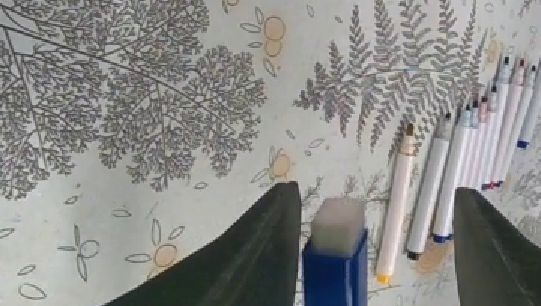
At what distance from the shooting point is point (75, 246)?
0.229m

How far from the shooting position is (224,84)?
0.251 metres

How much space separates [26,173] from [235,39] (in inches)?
3.37

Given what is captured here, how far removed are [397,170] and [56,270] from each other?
179 millimetres

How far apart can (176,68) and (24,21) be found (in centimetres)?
5.3

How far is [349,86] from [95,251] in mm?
132

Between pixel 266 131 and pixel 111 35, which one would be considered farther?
pixel 266 131

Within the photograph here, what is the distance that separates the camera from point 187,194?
25.4 centimetres

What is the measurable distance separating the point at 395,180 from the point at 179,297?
26.7 cm

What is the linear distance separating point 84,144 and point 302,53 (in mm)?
98

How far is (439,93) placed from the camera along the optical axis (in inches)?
13.94

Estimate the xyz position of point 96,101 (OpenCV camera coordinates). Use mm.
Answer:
(-54, -17, 218)

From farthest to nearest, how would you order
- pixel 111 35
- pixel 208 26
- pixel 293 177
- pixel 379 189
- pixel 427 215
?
pixel 427 215 > pixel 379 189 > pixel 293 177 > pixel 208 26 > pixel 111 35

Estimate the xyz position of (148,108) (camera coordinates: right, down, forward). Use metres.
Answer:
(-0.041, -0.016, 0.232)

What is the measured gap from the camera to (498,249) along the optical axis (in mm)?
97

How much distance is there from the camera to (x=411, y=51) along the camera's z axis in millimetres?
325

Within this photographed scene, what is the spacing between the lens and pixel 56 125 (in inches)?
8.34

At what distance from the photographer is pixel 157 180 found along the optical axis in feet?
0.797

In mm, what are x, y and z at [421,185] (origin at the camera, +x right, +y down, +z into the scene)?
(87, 19, 366)

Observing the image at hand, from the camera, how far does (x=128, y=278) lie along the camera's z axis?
0.809 ft

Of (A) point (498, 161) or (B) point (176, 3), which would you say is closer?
(B) point (176, 3)

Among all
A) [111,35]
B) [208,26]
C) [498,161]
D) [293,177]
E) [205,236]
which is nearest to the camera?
[111,35]
